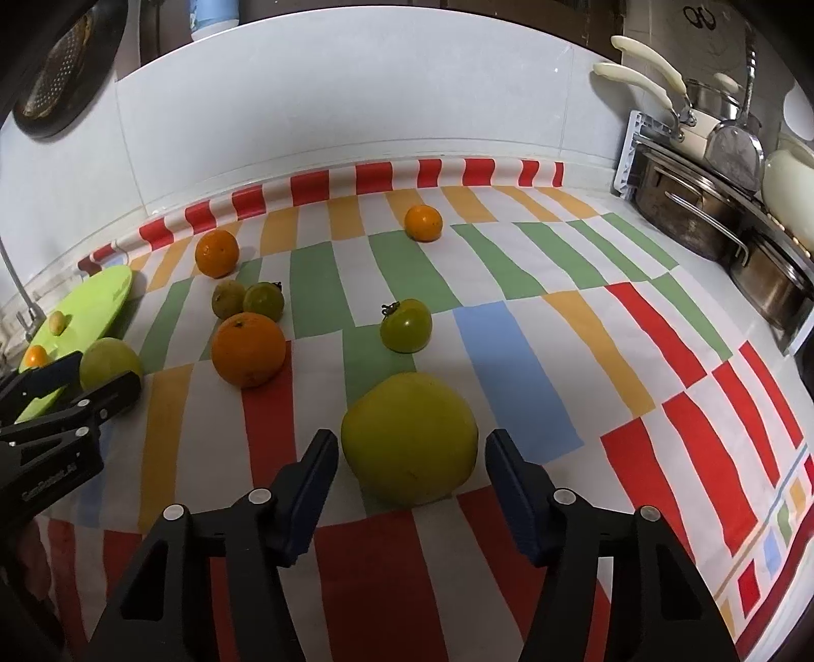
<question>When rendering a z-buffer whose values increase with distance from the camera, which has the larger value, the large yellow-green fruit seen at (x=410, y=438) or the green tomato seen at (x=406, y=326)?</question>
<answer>The green tomato.</answer>
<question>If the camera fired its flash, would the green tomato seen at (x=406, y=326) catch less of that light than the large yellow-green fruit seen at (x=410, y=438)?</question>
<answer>Yes.</answer>
